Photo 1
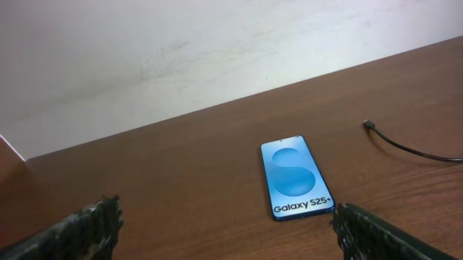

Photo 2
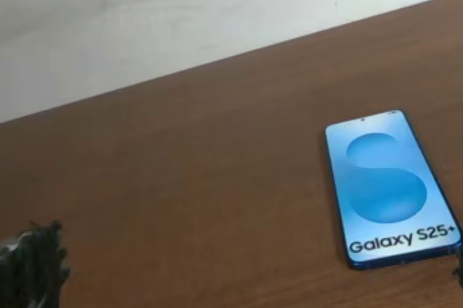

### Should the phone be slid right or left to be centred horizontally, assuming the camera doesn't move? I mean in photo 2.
Left

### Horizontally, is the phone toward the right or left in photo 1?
Right

